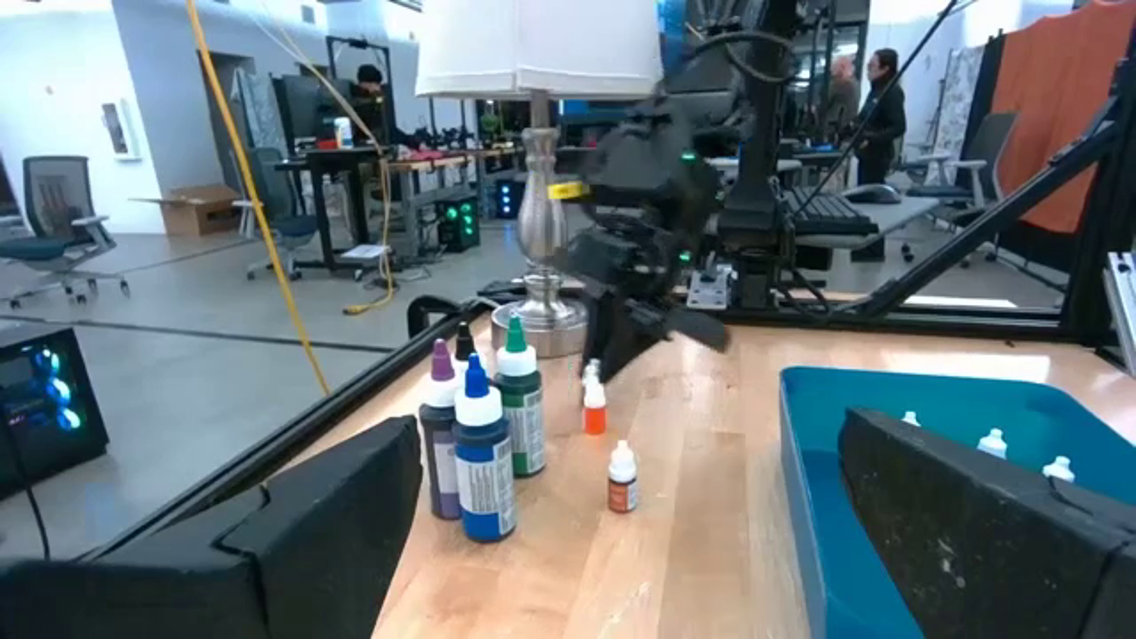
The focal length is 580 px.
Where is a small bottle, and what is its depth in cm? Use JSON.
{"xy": [622, 469], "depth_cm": 38.2}
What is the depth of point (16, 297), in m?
3.617
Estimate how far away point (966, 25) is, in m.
4.062
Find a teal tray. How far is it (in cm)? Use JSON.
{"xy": [964, 407], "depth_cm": 39.7}
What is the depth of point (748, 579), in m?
0.321
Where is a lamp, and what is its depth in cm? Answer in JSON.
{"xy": [538, 52], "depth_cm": 47.3}
